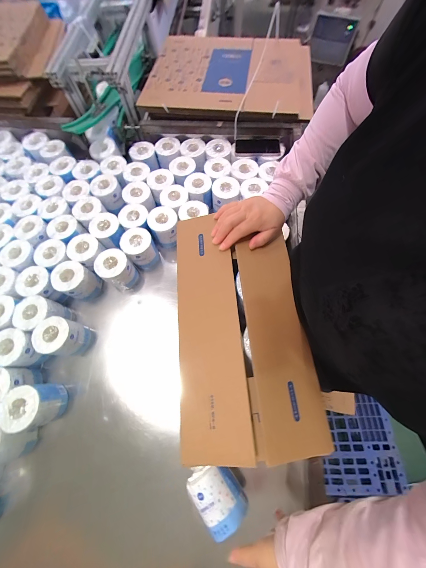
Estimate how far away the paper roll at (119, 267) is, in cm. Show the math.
Edge pixels: (99, 253), (134, 288)
Physical span: about 15.7 cm
Apparent span = sqrt((134 - 99)^2 + (288 - 253)^2) = 49 px
Focal length: about 220 px
Depth = focal length * physical span / apparent span = 220 * 15.7 / 49 = 70.5 cm
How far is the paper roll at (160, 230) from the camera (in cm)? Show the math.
Edge pixels: (162, 206), (162, 247)
Physical span: about 14.5 cm
Apparent span = 247 - 206 = 41 px
Depth = focal length * physical span / apparent span = 220 * 14.5 / 41 = 77.8 cm
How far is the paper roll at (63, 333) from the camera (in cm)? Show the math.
Edge pixels: (31, 334), (95, 338)
Physical span: about 18.7 cm
Apparent span = sqrt((95 - 31)^2 + (338 - 334)^2) = 64 px
Depth = focal length * physical span / apparent span = 220 * 18.7 / 64 = 64.3 cm
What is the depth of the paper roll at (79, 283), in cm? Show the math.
Edge pixels: (53, 269), (101, 294)
Physical span: about 16.9 cm
Apparent span = sqrt((101 - 53)^2 + (294 - 269)^2) = 54 px
Depth = focal length * physical span / apparent span = 220 * 16.9 / 54 = 68.9 cm
